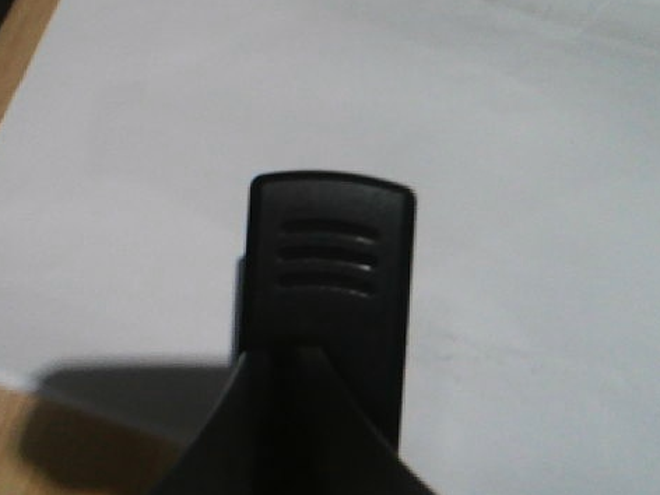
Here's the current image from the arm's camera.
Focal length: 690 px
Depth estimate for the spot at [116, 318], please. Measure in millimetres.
Somewhere near 207 millimetres.
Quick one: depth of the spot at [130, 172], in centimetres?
Maybe 21.9 centimetres.
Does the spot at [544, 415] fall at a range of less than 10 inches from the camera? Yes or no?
yes
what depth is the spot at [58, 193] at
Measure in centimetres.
The spot at [58, 193] sits about 21.6 centimetres away.
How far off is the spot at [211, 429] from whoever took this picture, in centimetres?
Depth: 8.8 centimetres.
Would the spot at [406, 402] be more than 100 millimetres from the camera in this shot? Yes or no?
yes
